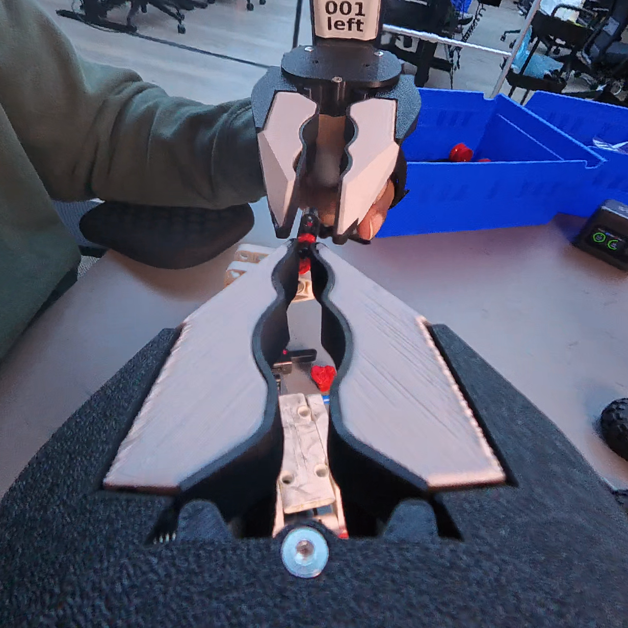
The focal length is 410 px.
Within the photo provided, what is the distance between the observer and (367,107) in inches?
8.49

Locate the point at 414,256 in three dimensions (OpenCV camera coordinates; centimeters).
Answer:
(11.4, -6.8, 46.5)

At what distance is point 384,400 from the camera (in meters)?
0.079

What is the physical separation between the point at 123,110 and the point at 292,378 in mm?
299

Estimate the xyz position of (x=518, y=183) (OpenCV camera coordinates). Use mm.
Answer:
(236, -153, 466)

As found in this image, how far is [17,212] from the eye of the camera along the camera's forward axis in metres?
0.326

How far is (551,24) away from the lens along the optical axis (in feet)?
6.513

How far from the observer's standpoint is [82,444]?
0.070 metres

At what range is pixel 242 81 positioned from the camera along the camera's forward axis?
8.596ft

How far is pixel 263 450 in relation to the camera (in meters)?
0.071

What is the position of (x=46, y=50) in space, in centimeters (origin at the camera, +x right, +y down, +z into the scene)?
(-22.7, -22.5, 33.1)

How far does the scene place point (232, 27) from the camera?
346.0 cm

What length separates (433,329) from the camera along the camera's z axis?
96 millimetres
